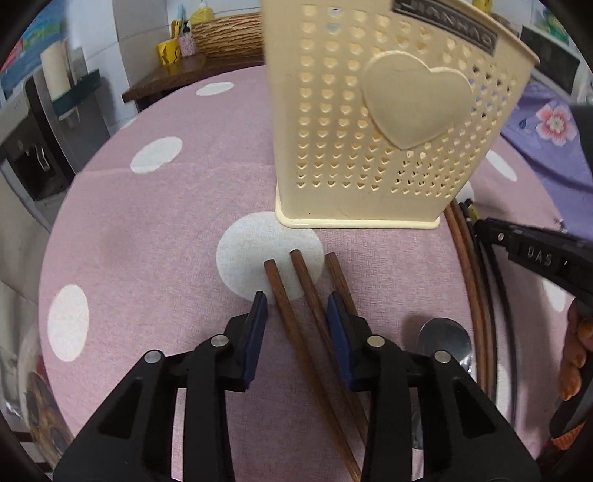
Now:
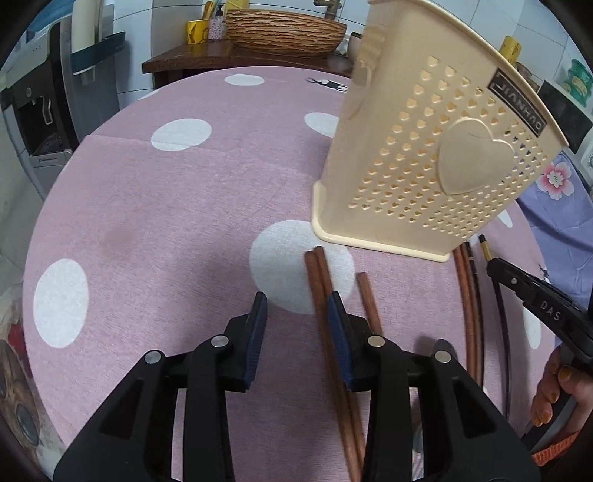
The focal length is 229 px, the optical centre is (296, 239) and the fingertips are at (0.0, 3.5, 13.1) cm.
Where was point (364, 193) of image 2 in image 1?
[307, 170]
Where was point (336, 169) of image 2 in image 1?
[277, 153]
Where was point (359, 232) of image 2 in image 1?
[322, 212]
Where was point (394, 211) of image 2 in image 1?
[351, 181]
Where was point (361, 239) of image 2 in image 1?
[328, 218]
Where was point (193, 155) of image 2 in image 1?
[166, 171]
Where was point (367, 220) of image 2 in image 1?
[324, 197]
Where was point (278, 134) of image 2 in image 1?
[245, 133]
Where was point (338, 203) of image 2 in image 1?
[288, 186]
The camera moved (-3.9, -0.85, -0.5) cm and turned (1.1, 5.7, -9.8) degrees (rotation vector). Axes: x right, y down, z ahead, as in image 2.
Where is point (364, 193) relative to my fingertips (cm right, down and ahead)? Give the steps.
Match in image 1: (307, 170)
Lens distortion: small
Without the rotation = (307, 170) rotated by (-1.1, -5.7, 9.8) degrees = (295, 176)
Shift in x = 295 - 364 = -69 px
Pixels from centre = 295 - 296 = -1 px
Depth = (focal length · move right - pixels from centre · move ahead) / shift = (229 · (-3.9) - (-1) · (-0.5)) / (-69) = (-893.1 - 0.5) / (-69) = -893.6 / (-69) = 13.0 cm
Right of the camera ≈ 4.0 cm
Down from the camera ≈ -2.7 cm
Offset = (right, down, depth) - fingertips = (4.0, -2.7, 13.0) - (0.0, 3.5, 13.1) = (4.0, -6.2, -0.1) cm
Would closing now pinch that exact spot? no
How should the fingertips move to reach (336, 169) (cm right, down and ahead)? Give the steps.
Match in image 1: (277, 153)
Lens distortion: small
Without the rotation = (277, 153) rotated by (-1.1, -5.7, 9.8) degrees = (269, 153)
Shift in x = 269 - 336 = -67 px
Pixels from centre = 269 - 296 = -27 px
Depth = (focal length · move right - pixels from centre · move ahead) / shift = (229 · (-3.9) - (-27) · (-0.5)) / (-67) = (-893.1 - 13.5) / (-67) = -906.6 / (-67) = 13.5 cm
Right of the camera ≈ 2.5 cm
Down from the camera ≈ -4.3 cm
Offset = (right, down, depth) - fingertips = (2.5, -4.3, 13.5) - (0.0, 3.5, 13.1) = (2.5, -7.8, 0.4) cm
Would closing now pinch that exact spot? no
